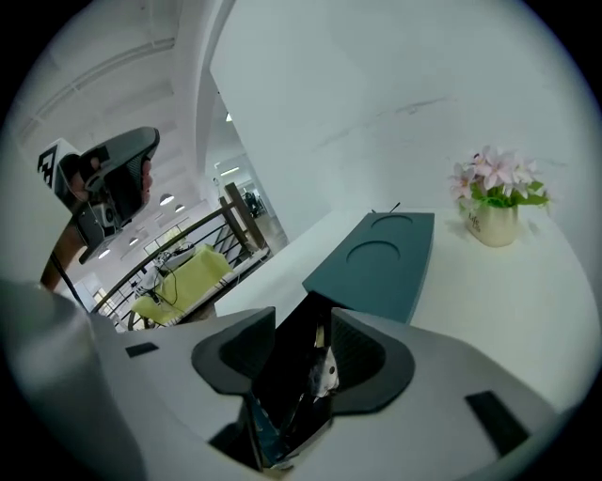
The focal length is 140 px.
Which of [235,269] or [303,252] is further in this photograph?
[235,269]

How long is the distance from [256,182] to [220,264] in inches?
169.61

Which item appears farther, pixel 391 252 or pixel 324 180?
pixel 324 180

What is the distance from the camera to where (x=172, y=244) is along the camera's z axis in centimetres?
141.3

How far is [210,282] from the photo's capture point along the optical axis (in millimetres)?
1334

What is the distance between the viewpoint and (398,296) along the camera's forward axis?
13.8 cm

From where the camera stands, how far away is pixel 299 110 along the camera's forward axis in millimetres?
460

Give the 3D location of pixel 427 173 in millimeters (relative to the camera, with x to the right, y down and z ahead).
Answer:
(346, -187, 301)

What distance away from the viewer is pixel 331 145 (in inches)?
18.65

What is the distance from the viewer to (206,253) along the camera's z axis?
4.237 feet

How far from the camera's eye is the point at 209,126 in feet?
4.842

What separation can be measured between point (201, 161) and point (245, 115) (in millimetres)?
2808

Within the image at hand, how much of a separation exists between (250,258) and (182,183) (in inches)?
216.14

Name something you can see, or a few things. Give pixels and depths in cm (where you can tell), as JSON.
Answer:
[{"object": "teal lid", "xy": [381, 258], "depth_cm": 19.6}, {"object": "dark container", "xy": [283, 372]}]

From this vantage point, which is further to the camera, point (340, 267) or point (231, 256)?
point (231, 256)

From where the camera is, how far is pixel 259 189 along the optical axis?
16.388 ft

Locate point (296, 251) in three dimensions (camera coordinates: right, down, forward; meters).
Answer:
(-0.024, 0.039, 0.471)

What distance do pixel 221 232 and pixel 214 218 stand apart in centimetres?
27.6
